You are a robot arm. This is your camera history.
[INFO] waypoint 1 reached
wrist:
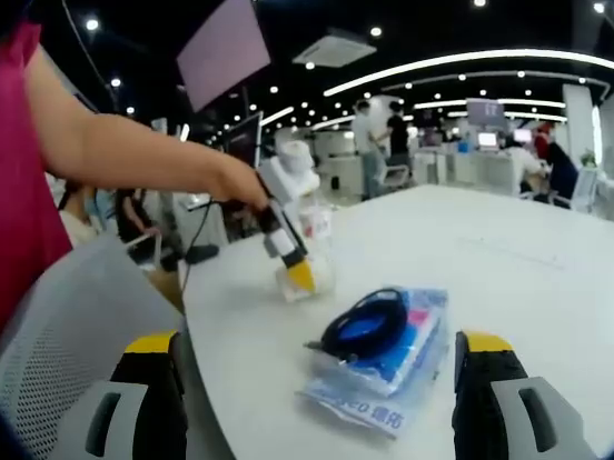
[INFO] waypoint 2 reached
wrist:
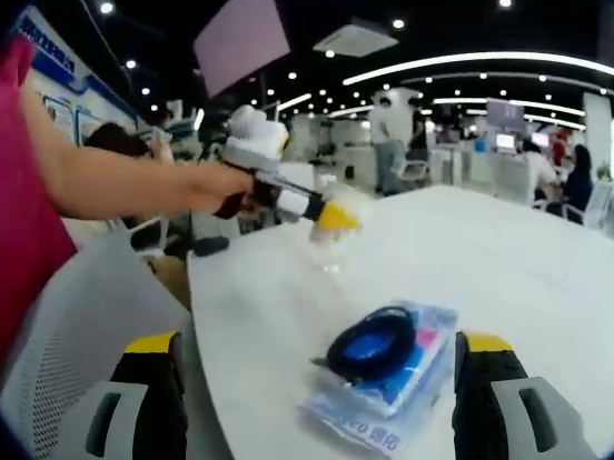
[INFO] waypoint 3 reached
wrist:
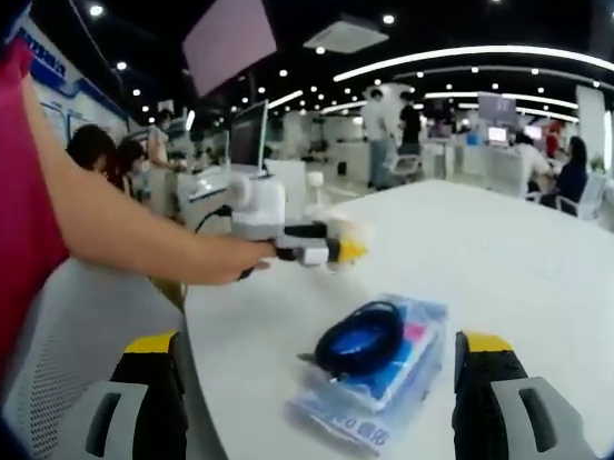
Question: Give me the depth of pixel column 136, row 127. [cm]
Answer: 355.7

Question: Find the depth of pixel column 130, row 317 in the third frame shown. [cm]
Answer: 24.6

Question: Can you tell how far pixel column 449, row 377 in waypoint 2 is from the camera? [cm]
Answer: 18.7

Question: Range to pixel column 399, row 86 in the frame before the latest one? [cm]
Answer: 452.9

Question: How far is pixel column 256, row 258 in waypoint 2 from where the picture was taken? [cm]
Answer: 52.6

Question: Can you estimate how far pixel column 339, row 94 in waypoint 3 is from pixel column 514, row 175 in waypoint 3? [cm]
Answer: 431.3

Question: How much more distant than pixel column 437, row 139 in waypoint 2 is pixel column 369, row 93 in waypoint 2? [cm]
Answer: 158.4

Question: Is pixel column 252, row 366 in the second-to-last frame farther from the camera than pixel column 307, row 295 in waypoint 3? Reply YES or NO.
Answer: NO

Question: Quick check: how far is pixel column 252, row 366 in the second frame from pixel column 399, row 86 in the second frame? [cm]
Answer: 601.7

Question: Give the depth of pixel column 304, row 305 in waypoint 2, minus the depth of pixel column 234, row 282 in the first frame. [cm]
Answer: -8.6

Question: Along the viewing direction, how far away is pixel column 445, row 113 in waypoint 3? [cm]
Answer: 270.0

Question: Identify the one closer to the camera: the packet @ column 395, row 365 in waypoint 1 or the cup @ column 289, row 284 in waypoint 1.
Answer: packet

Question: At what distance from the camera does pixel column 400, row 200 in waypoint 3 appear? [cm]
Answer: 79.5

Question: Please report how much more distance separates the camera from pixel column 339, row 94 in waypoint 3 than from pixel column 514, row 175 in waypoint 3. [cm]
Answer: 327.4

